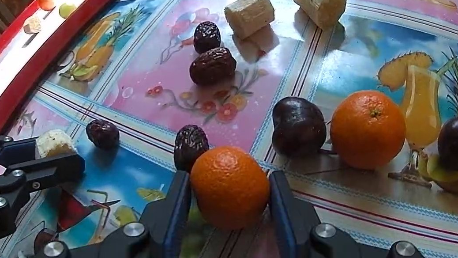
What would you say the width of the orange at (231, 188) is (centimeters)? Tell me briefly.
The orange at (231, 188) is approximately 3.0 cm in width.
